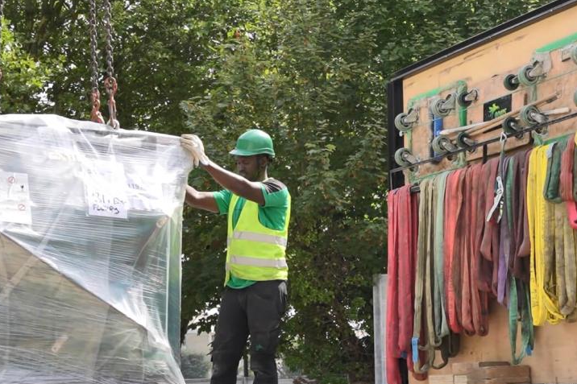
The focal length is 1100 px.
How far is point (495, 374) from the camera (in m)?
5.46
